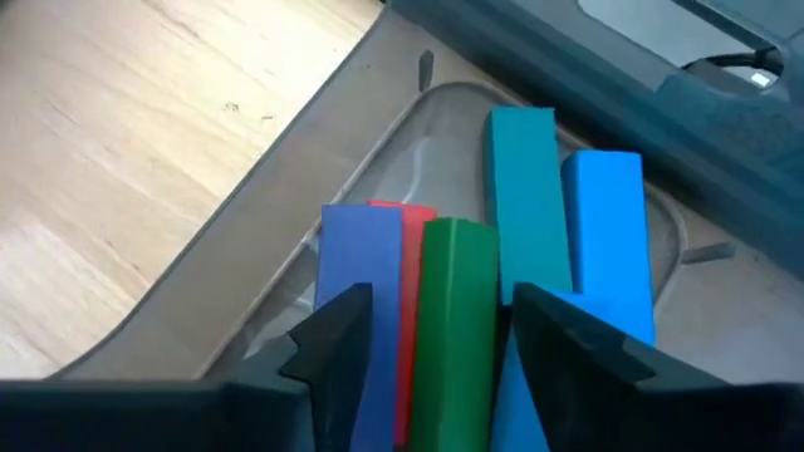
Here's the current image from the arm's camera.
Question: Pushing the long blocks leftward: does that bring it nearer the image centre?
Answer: yes

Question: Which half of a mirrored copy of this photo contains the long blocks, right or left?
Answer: left

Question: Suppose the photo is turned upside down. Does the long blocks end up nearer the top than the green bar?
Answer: no

